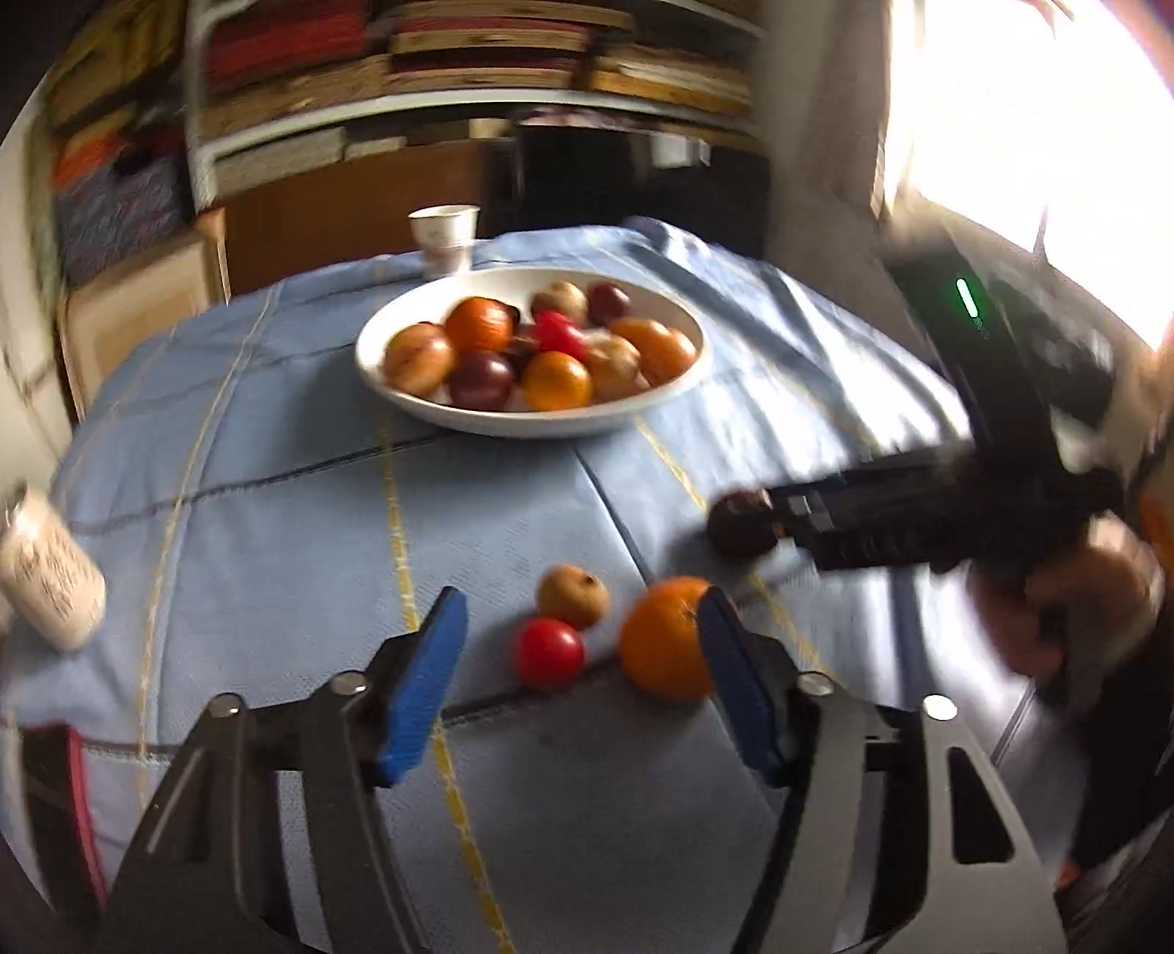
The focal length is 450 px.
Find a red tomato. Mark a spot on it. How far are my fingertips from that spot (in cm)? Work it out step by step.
Where the fingertips would meet: pixel (579, 602), depth ≈ 13.1 cm
Red tomato: pixel (548, 650), depth ≈ 15.2 cm
Forward = object depth − fingertip depth = 15.2 − 13.1 = 2.1 cm
Right of the fingertips ≈ -1.1 cm
Down from the fingertips ≈ 2.4 cm
Total distance = √(forward² + right² + down²) = √(2.1² + (-1.1)² + 2.4²) = 3.4 cm
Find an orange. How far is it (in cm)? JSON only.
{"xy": [662, 660], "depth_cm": 14.8}
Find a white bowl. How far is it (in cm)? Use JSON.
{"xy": [430, 303], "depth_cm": 35.5}
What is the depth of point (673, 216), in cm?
129.0
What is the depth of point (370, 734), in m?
0.063
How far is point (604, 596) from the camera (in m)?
0.174
